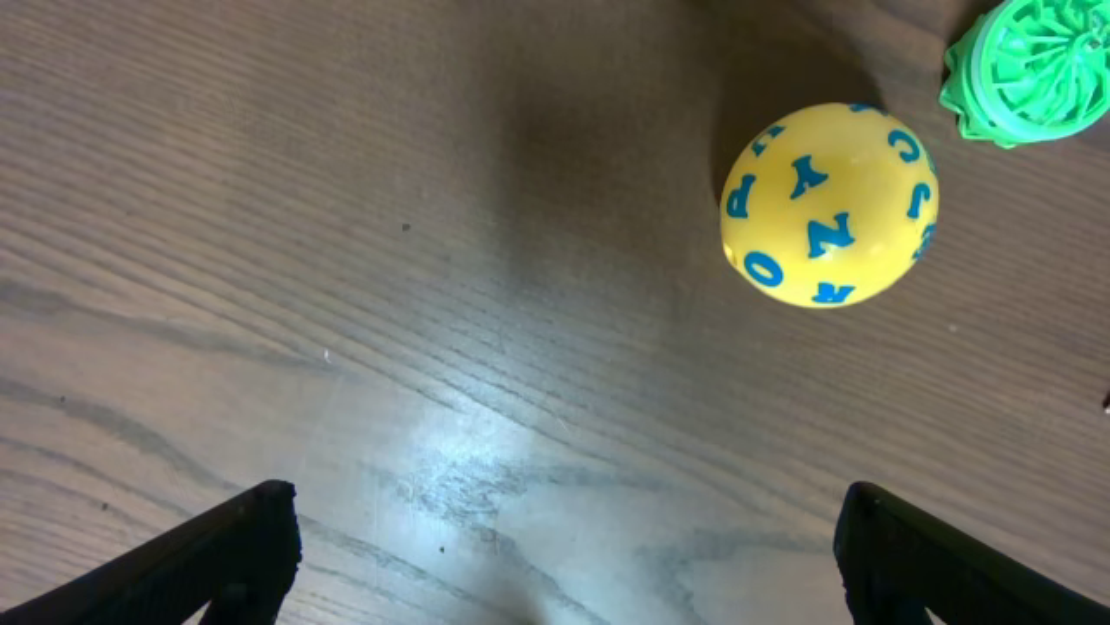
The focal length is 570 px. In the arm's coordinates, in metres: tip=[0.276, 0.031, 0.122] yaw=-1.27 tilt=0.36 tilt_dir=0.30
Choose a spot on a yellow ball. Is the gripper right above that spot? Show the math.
Yellow ball: at (829, 197)
Where the gripper would land: (556, 365)
Error right in the image ≈ 0.078 m
Error up in the image ≈ 0.062 m
Image right, in the arm's axes = (cos(yaw), sin(yaw)) = (cos(-1.27), sin(-1.27)) = (0.296, -0.955)
Image up, in the arm's axes = (-sin(yaw), cos(yaw)) = (0.955, 0.296)
Move = error right × image right + error up × image up = 0.078 × (0.296, -0.955) + 0.062 × (0.955, 0.296) = (0.082, -0.056) m
Goal = tip + move = (0.276, 0.031) + (0.082, -0.056) = (0.358, -0.025) m
Distance to move = √(0.082² + (-0.056)²) = 0.099 m
Lined up (within 0.02 m)? 0.099 ≥ 0.02, so no
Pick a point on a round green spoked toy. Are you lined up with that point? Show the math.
Round green spoked toy: at (1027, 85)
Where the gripper would land: (556, 365)
Error right in the image ≈ 0.162 m
Error up in the image ≈ 0.106 m
Image right, in the arm's axes = (cos(yaw), sin(yaw)) = (cos(-1.27), sin(-1.27)) = (0.296, -0.955)
Image up, in the arm's axes = (-sin(yaw), cos(yaw)) = (0.955, 0.296)
Move = error right × image right + error up × image up = 0.162 × (0.296, -0.955) + 0.106 × (0.955, 0.296) = (0.149, -0.123) m
Goal = tip + move = (0.276, 0.031) + (0.149, -0.123) = (0.425, -0.092) m
Distance to move = √(0.149² + (-0.123)²) = 0.193 m
Lined up (within 0.02 m)? 0.193 ≥ 0.02, so no
